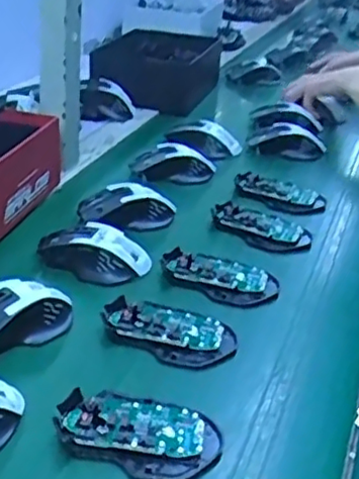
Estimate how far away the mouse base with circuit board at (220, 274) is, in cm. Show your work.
Edge pixels: (162, 265), (278, 294)
Actual span ≈ 12.1 cm
Apparent span = √((278 − 162)² + (294 − 265)²) = 120 px
Focal length ≈ 660 px
Distance = focal length × actual span / apparent span = 660 × 12.1 / 120 = 66.5 cm
